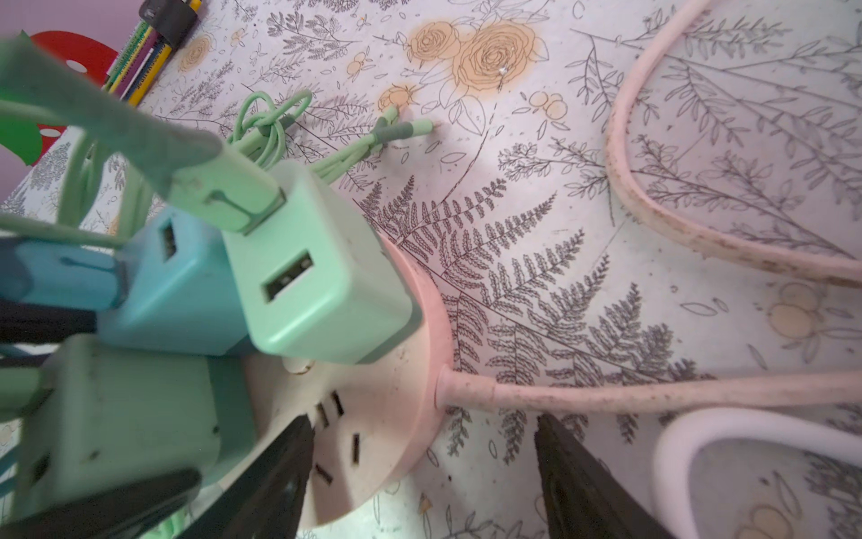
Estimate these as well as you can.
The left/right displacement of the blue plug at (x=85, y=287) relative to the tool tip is 8cm left.
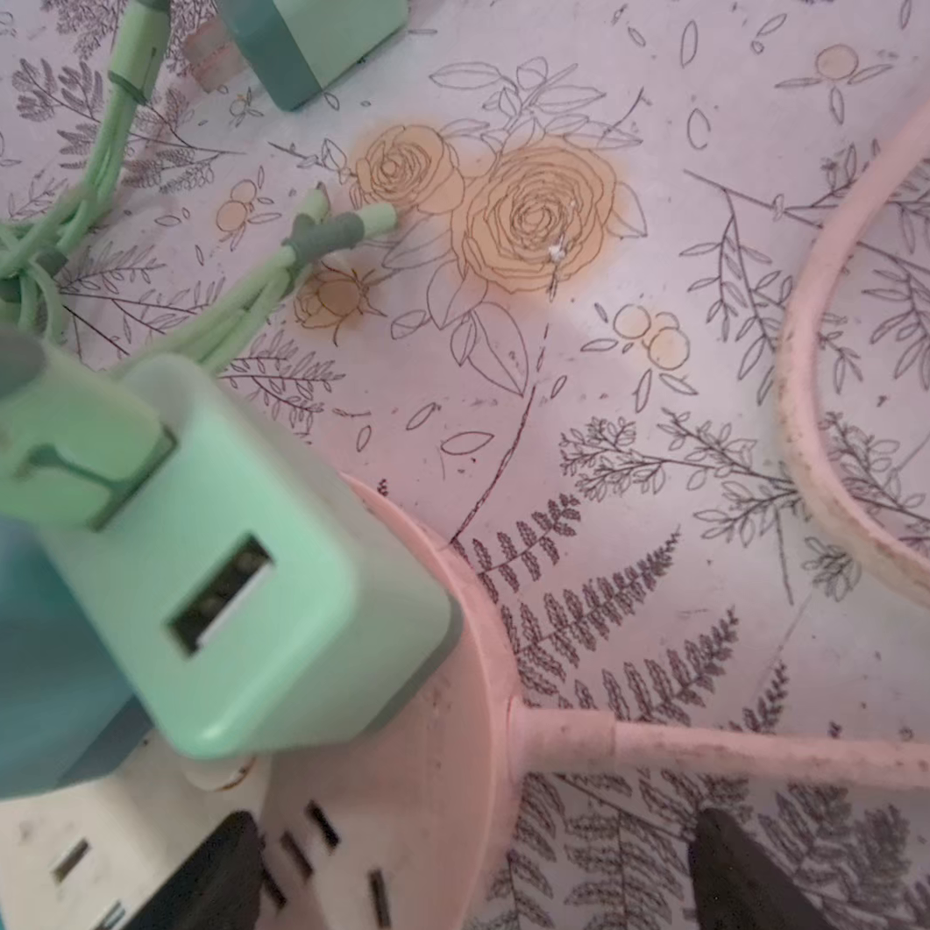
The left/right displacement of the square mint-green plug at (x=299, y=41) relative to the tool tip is 5cm left.
